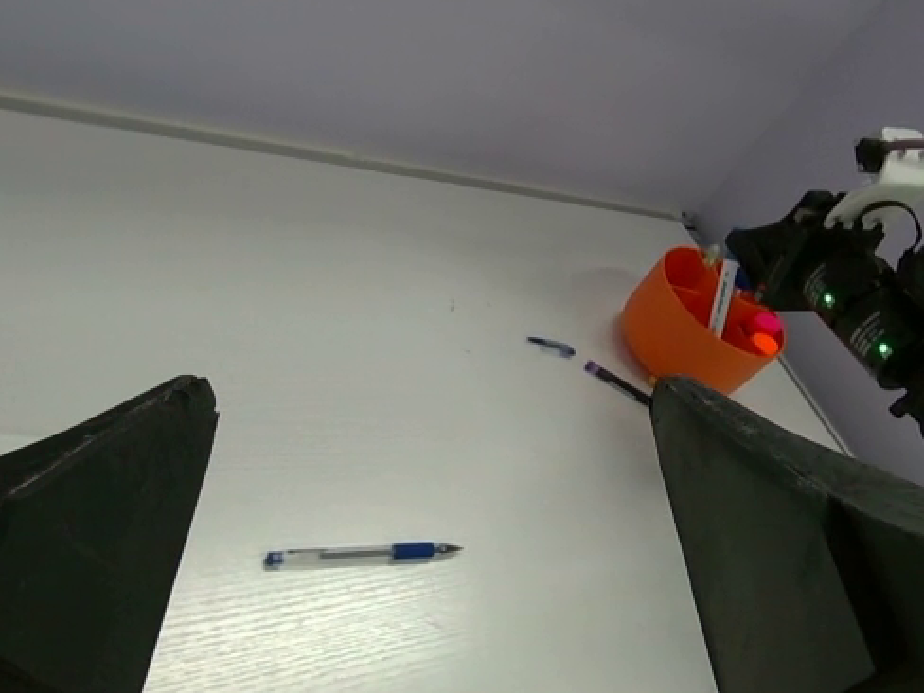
Right now, the blue pen is 35 centimeters from the gripper tips.
